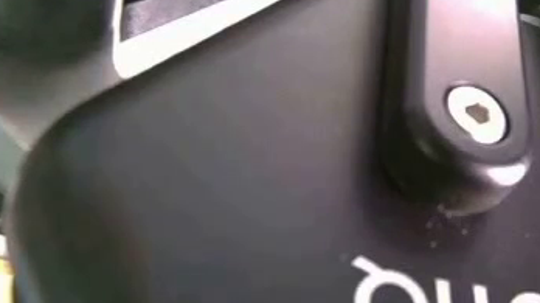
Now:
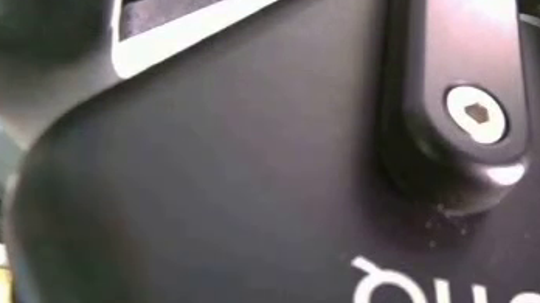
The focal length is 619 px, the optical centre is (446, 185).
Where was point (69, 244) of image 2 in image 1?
on the gripper
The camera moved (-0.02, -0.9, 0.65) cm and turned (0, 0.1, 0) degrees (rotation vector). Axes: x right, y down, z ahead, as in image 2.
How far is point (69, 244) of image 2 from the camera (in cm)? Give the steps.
Match in image 1: it moves with the camera, so can't triangulate
Estimated depth ≈ 5.4 cm
